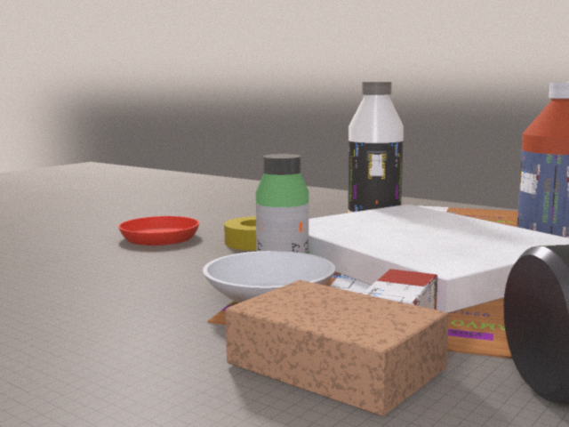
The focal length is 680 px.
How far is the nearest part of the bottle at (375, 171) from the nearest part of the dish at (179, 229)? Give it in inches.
6.2 inches
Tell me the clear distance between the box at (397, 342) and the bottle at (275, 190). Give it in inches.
4.6 inches
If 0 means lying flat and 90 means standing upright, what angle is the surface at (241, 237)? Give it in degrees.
90°
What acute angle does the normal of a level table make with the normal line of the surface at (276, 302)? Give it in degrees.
0°
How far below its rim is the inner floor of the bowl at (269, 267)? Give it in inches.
0.7 inches
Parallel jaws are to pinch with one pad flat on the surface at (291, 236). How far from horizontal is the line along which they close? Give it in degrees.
0°
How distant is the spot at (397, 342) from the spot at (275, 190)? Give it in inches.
9.1 inches
